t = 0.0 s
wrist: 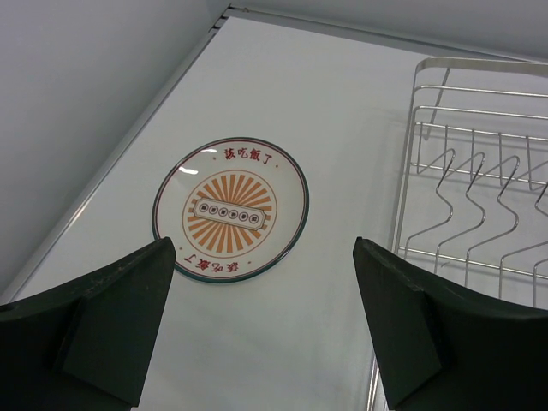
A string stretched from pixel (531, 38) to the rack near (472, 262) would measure 357 millimetres.
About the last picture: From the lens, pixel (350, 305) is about 361 millimetres away.
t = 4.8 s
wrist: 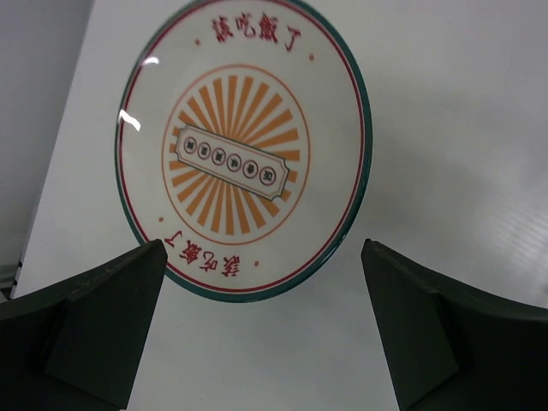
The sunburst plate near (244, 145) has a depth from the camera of 228 millimetres.
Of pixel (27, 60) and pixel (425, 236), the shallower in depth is pixel (425, 236).
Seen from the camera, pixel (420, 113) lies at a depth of 181 millimetres.
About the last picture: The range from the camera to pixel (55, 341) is 74 millimetres.
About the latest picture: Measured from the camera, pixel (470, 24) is 168 millimetres away.
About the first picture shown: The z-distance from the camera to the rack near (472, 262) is 363 millimetres.
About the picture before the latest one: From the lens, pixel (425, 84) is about 485 millimetres away.
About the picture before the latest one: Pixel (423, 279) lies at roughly 94 millimetres from the camera.
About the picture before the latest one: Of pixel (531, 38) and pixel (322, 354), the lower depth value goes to pixel (322, 354).
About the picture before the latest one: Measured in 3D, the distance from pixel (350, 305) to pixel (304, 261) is 70 millimetres.
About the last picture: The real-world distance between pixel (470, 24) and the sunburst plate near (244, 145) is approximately 144 millimetres.
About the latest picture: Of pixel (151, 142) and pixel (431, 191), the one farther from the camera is pixel (151, 142).
